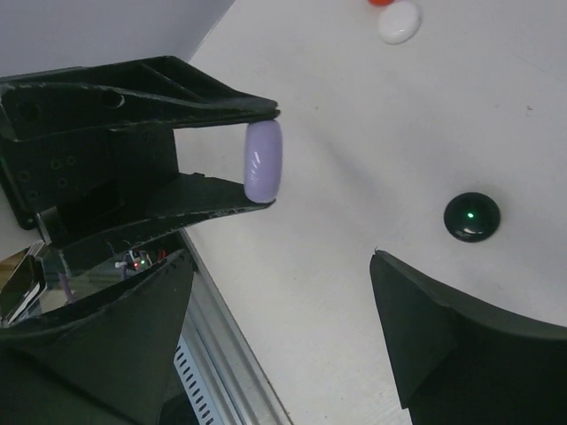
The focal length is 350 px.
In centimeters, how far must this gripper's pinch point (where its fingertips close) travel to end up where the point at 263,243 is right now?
31.5

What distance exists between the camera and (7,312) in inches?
30.20

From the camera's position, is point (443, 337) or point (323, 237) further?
point (323, 237)

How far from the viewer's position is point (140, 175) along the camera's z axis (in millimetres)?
213

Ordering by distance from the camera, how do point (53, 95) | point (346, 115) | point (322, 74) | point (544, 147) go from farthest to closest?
1. point (322, 74)
2. point (346, 115)
3. point (544, 147)
4. point (53, 95)

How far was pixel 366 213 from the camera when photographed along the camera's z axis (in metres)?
0.40

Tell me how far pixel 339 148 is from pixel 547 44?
22.7cm

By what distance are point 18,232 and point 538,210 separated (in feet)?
1.29

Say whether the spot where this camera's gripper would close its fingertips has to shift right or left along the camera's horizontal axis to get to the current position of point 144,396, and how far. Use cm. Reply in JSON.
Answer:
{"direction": "left", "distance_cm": 3.9}

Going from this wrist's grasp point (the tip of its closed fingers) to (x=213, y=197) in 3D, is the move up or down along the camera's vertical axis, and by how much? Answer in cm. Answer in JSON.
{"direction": "up", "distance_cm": 2.9}

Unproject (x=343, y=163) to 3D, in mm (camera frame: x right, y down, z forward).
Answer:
(72, -63, 424)

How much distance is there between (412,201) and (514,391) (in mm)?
331

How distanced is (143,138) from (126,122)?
4.8 cm

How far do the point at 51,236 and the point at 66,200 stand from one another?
21mm

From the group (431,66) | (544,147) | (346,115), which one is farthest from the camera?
(346,115)

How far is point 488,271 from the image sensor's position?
32.5 centimetres

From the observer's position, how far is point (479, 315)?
79 millimetres

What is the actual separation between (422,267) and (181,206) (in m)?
0.26

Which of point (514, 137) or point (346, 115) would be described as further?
point (346, 115)

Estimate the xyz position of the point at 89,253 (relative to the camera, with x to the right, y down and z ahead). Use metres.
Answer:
(-0.103, 0.020, 0.180)

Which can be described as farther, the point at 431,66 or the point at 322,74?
the point at 322,74

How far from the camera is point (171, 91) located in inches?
7.26

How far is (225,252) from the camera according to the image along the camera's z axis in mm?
494

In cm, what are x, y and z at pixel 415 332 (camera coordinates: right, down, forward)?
(3.8, 3.4, 9.9)

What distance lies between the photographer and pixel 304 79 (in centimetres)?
48.0

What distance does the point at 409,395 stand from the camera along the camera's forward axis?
0.10 metres

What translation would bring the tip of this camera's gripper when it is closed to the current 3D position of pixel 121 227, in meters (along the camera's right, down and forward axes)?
(-0.087, -0.011, 0.037)
